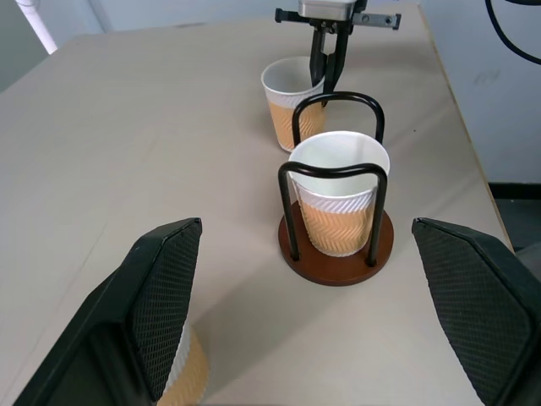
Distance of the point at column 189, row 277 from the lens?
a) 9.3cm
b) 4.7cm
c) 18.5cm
a)
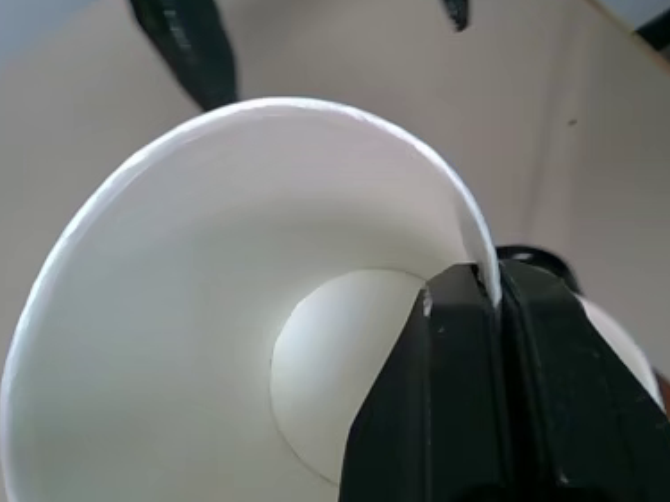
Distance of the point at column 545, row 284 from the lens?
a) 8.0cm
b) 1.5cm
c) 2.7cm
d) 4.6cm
a)
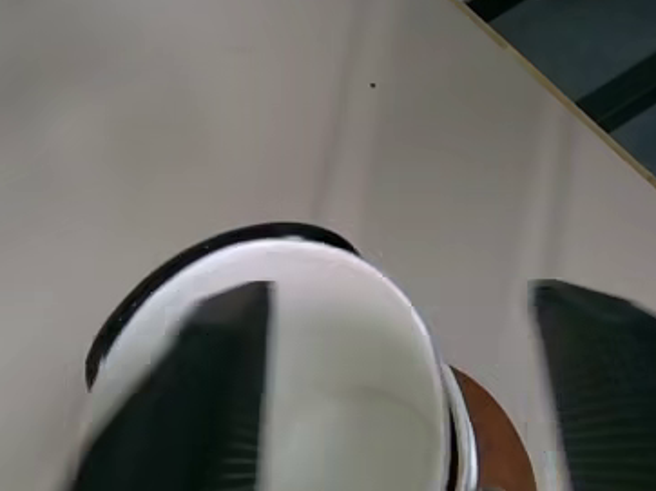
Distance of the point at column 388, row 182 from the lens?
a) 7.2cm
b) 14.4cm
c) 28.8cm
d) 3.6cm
c)
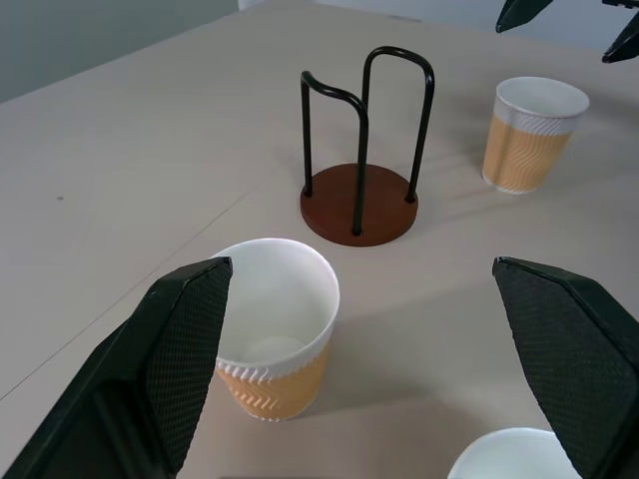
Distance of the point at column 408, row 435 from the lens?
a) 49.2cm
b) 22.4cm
b)
